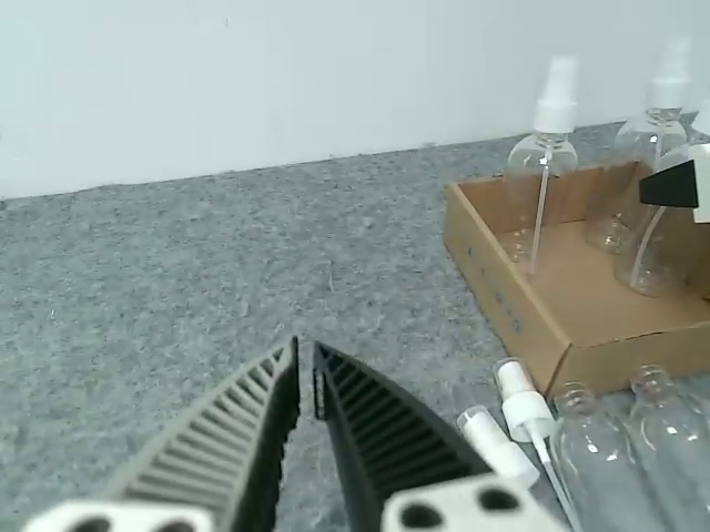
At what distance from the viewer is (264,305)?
13.43 inches

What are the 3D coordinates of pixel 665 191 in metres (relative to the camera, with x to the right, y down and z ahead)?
(0.171, -0.042, 0.275)

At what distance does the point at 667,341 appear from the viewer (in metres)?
0.258

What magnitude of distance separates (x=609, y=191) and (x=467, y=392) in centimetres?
21.2

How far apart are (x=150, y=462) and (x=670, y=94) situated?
346 millimetres

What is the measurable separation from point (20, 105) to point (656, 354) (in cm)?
48.0

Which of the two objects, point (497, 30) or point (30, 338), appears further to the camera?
point (497, 30)

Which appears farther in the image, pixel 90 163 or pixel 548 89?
pixel 90 163

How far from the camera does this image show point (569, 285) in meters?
0.352

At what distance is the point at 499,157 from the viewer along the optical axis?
493 millimetres

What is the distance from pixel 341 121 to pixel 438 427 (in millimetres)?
415

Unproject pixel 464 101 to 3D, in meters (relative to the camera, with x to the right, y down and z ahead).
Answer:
(0.109, -0.163, 0.491)

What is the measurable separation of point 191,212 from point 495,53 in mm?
313

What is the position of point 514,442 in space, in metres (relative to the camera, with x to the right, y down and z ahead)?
(0.084, 0.091, 0.262)

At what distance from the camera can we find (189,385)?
0.961ft

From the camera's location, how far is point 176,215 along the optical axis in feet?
1.385

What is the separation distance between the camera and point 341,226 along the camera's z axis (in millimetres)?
408

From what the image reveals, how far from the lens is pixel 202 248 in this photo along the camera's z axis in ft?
1.275

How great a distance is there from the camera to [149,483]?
0.267 feet

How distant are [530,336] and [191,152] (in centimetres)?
33.8
